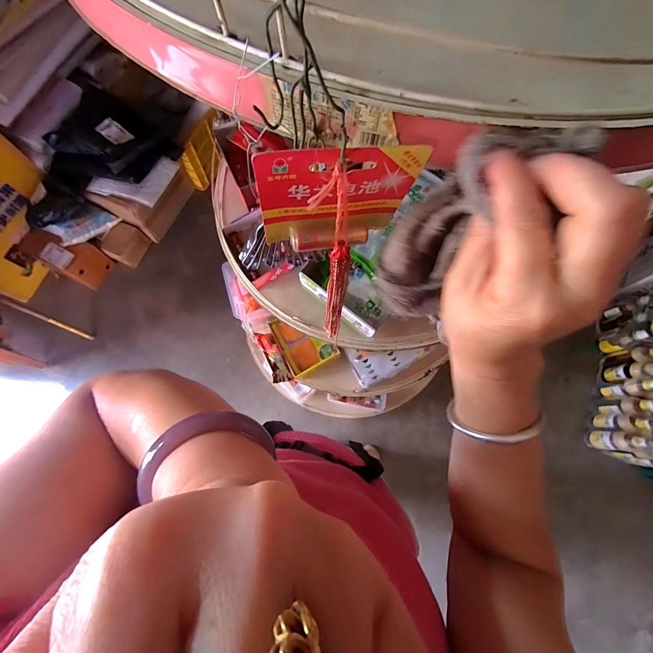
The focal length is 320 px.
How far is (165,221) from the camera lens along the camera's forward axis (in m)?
1.541

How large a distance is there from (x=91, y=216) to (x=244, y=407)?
41.45 inches

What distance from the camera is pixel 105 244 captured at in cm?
144.5

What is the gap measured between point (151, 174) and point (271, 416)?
1.097 meters

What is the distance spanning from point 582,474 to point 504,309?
1.526 metres

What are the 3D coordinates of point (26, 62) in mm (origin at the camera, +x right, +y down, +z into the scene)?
(-1072, -941, 1139)

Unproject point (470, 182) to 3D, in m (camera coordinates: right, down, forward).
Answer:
(0.066, -0.066, 0.146)

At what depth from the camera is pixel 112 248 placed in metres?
1.470

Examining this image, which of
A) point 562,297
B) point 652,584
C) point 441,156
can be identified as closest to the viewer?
point 562,297

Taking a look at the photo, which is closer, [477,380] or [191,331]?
[477,380]

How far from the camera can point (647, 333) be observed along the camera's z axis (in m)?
1.166

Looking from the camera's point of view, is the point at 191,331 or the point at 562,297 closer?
the point at 562,297

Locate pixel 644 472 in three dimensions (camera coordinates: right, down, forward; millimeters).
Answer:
(1208, 555, 1213)

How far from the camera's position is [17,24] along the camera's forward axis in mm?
1079

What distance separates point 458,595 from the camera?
25.8 centimetres

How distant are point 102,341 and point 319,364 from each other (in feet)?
4.106

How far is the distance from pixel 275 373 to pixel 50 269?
58.87 inches

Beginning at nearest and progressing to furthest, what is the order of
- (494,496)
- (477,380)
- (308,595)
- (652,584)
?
(308,595) → (477,380) → (494,496) → (652,584)

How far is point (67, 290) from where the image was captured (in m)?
1.608

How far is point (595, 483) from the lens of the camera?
1.213 metres

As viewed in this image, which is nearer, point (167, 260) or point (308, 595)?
point (308, 595)

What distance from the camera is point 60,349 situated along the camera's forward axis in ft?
4.819

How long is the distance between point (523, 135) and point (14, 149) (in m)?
1.806
